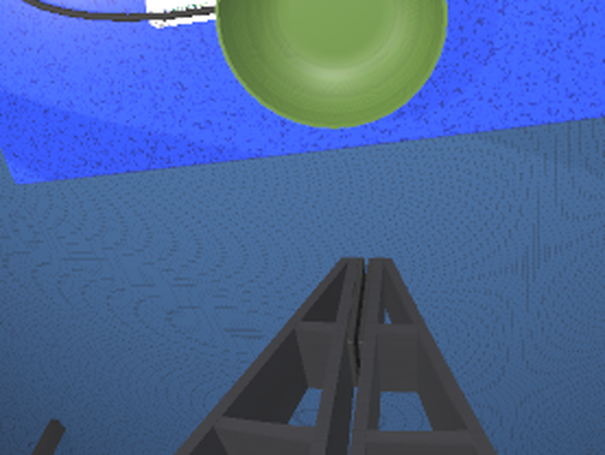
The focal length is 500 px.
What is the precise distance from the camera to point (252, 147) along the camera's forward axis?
1.358 feet

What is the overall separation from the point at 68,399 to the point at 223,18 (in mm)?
2245

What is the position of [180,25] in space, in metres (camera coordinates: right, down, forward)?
(-0.101, -0.152, 0.366)

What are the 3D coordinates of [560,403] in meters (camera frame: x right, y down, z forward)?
(0.829, 0.636, 1.488)

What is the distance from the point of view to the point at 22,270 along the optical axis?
1.617m

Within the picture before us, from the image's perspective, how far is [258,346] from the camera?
1.535 metres

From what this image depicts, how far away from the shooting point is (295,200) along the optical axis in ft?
3.921

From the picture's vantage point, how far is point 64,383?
200.4 centimetres

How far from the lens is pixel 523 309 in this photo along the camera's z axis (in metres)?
1.265

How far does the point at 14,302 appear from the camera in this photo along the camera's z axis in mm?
1753

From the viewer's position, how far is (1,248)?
158.7 cm

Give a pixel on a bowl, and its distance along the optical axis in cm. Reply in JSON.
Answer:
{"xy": [330, 12], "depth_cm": 33.2}
